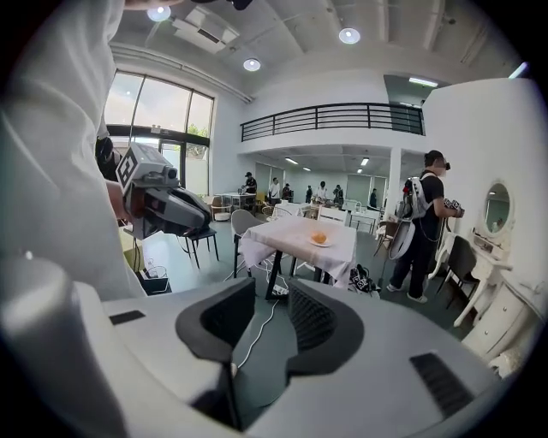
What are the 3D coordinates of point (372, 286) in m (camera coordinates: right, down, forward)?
(1.022, 0.729, 1.065)

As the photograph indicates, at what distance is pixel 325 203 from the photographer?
4.54 meters

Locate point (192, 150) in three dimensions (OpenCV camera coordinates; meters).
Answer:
(-2.670, -2.140, 3.527)

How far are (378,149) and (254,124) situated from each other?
432.7 centimetres

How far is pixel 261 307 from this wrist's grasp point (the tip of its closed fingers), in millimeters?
1216

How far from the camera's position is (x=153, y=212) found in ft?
0.48

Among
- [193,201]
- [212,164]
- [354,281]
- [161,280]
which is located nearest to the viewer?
[193,201]

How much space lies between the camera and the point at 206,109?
3.43 metres

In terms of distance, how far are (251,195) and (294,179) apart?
11.998 feet

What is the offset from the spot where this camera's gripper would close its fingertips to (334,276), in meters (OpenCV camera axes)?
(0.305, 0.246, 0.468)

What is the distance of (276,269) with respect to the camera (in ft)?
3.44

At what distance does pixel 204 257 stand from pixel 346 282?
6.110 ft

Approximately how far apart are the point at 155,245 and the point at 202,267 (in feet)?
4.29

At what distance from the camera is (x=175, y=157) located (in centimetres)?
310.6

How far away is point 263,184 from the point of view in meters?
6.36

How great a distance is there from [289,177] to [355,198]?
356.1cm

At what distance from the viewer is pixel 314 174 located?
6.22 meters

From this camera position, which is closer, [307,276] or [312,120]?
[307,276]

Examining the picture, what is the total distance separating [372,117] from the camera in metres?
2.43

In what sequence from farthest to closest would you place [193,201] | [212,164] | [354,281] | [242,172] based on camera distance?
[242,172], [212,164], [354,281], [193,201]

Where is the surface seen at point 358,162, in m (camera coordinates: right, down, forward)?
(3.247, -2.113, 4.269)

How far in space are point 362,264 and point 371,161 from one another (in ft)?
13.67

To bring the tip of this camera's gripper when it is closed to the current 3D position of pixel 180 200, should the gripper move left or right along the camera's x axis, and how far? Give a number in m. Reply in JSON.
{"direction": "left", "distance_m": 0.134}

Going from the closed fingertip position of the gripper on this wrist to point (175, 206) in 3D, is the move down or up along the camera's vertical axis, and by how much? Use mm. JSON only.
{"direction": "up", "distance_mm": 67}

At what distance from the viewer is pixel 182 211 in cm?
16.1

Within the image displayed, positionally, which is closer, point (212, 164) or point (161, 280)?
point (161, 280)

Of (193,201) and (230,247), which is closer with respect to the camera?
(193,201)
